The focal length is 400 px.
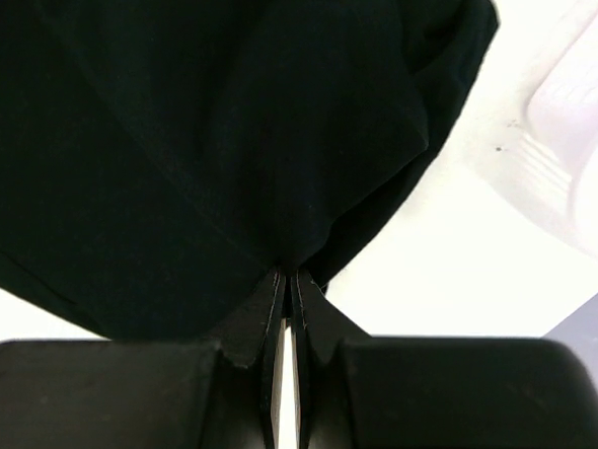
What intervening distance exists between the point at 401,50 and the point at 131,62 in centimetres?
13.7

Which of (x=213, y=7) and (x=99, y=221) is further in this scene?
(x=99, y=221)

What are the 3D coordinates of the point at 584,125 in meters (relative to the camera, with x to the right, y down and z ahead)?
(0.126, -0.044, 0.177)

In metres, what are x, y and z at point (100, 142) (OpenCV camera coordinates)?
(-0.112, -0.046, 0.220)

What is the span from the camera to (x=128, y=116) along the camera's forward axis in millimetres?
209

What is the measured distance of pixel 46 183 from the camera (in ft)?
0.74

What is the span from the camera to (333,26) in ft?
0.62

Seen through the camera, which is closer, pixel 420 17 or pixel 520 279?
pixel 420 17

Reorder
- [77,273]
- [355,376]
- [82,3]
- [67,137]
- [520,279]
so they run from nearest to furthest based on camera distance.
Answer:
[355,376], [82,3], [67,137], [77,273], [520,279]

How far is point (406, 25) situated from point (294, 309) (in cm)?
16.9

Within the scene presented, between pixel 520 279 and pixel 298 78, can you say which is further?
pixel 520 279

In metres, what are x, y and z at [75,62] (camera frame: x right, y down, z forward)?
(-0.114, -0.083, 0.197)

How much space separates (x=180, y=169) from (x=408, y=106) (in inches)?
5.01

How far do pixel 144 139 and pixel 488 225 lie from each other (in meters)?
0.24

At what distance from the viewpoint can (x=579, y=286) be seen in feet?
1.08

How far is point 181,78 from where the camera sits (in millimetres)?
203

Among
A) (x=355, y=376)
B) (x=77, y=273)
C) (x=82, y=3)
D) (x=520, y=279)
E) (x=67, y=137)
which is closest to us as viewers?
(x=355, y=376)

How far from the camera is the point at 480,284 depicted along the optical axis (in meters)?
0.32

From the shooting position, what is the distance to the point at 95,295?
0.27 metres

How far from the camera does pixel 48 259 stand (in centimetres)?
25.1

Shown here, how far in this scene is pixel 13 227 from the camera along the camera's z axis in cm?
23.7

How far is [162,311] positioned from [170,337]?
0.93 inches

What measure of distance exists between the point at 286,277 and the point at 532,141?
0.706 ft
